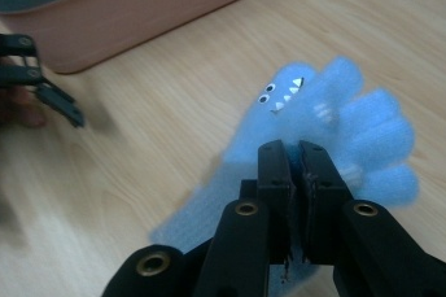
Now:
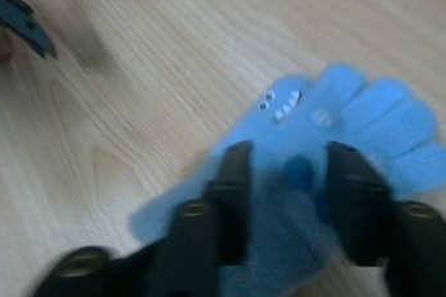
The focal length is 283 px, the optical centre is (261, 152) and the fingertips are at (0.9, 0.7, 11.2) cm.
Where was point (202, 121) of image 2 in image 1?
[180, 174]
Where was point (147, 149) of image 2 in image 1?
[142, 193]
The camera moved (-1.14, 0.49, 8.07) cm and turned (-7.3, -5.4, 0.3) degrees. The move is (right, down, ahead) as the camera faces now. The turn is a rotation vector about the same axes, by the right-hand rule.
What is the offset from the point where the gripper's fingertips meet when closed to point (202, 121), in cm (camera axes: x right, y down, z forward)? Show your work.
Match in image 1: (180, 174)
Lens distortion: small
With the camera's turn undone = (180, 174) rotated by (7.3, 5.4, -0.3) degrees = (208, 138)
Disparity in y = 138 - 121 = 17 px
Pixels from centre = 138 - 152 = -14 px
Depth = (focal length * move down - pixels from centre * move ahead) / disparity = (283 * 0.49 - (-14) * 8.07) / 17 = (138.67 - (-112.98)) / 17 = 251.65 / 17 = 14.8 cm
Right of the camera = (x - centre x) * depth / focal length = (202 - 261) * 14.8 / 283 = -3.1 cm
Down from the camera = (y - centre y) * depth / focal length = (121 - 152) * 14.8 / 283 = -1.6 cm
From the fingertips = (right, down, depth) - fingertips = (-3.1, -1.6, 14.8) - (0.9, 0.7, 11.2) = (-4.0, -2.3, 3.6) cm
If I closed now, would that point be between the fingertips? no
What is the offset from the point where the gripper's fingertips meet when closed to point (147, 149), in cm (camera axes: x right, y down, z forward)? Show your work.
Match in image 1: (142, 193)
Lens distortion: small
With the camera's turn undone = (142, 193) rotated by (7.3, 5.4, -0.3) degrees = (173, 156)
Disparity in x = 173 - 147 = 26 px
Pixels from centre = 173 - 261 = -88 px
Depth = (focal length * move right - pixels from centre * move ahead) / disparity = (283 * (-1.14) - (-88) * 8.07) / 26 = (-322.62 - (-710.16)) / 26 = 387.54 / 26 = 14.9 cm
Right of the camera = (x - centre x) * depth / focal length = (147 - 261) * 14.9 / 283 = -6.0 cm
Down from the camera = (y - centre y) * depth / focal length = (149 - 152) * 14.9 / 283 = -0.2 cm
From the fingertips = (right, down, depth) - fingertips = (-6.0, -0.2, 14.9) - (0.9, 0.7, 11.2) = (-6.9, -0.9, 3.7) cm
If I closed now, would that point be between the fingertips? no
